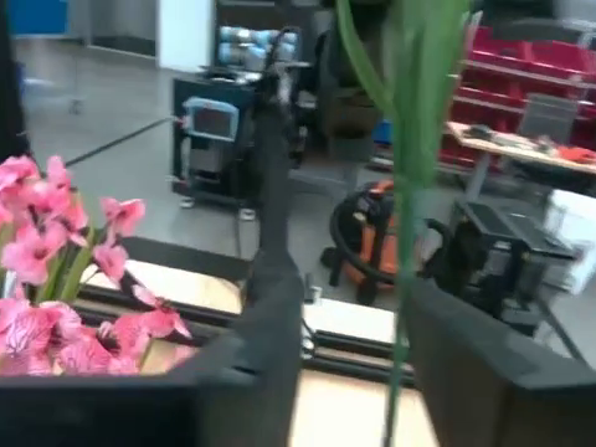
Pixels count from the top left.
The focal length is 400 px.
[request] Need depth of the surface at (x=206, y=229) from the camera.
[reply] Roughly 265.4cm.
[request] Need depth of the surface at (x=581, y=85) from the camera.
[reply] Roughly 352.2cm.
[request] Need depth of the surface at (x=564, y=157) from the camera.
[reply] Roughly 285.6cm.
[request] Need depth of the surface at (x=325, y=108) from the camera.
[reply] Roughly 28.2cm.
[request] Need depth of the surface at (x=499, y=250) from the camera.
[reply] Roughly 203.2cm.
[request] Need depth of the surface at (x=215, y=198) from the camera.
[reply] Roughly 289.4cm.
